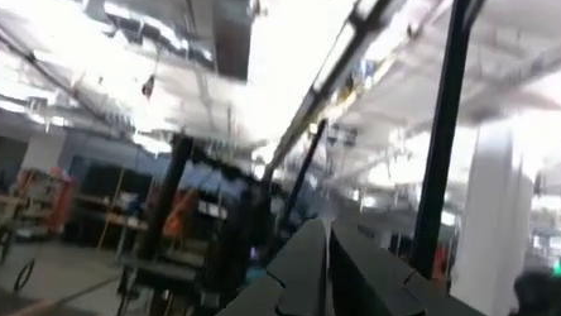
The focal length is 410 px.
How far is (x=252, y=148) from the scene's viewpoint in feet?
17.115

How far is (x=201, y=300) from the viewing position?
71.8 centimetres

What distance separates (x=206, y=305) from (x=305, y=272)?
0.696m

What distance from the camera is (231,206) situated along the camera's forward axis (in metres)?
0.653

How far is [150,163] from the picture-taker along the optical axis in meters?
5.380

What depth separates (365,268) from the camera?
2.96 inches

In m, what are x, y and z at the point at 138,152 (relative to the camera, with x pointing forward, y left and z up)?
(5.399, 1.858, 0.072)

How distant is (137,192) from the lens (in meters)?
5.247

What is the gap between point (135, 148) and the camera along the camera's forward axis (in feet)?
17.743

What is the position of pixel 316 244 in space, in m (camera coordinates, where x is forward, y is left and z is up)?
(0.088, -0.008, -0.019)

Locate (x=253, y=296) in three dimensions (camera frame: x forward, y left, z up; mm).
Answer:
(66, 4, -22)

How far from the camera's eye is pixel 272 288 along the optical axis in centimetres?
6.8

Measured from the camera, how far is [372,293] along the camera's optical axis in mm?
67
